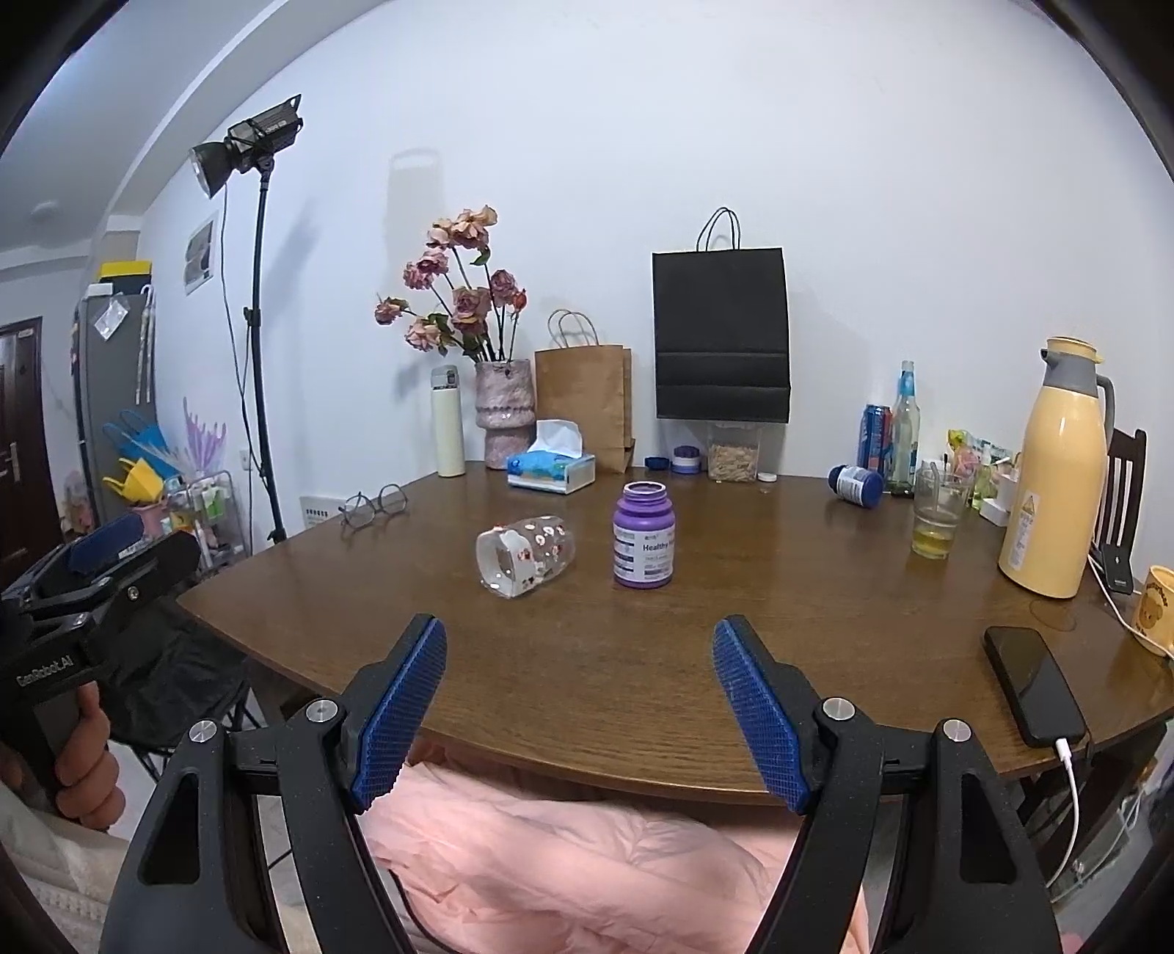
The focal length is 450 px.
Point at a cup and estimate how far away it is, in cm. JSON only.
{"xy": [939, 494], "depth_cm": 44.6}
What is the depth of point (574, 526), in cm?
63.3
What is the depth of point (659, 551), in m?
0.438
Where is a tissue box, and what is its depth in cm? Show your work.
Position in the image: (572, 475)
Endpoints: (507, 471), (595, 475)
Apparent size = √((595 − 507)² + (475 − 471)²) = 88 px
Real size ≈ 16.3 cm
Distance from the camera = focal length × real size / apparent size = 450 × 16.3 / 88 = 83.4 cm
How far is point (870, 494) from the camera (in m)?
0.654
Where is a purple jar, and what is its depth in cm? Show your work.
Position in the image: (642, 521)
Endpoints: (613, 534), (674, 534)
Apparent size = 674 − 613 = 61 px
Real size ≈ 6.1 cm
Distance from the camera = focal length × real size / apparent size = 450 × 6.1 / 61 = 45.0 cm
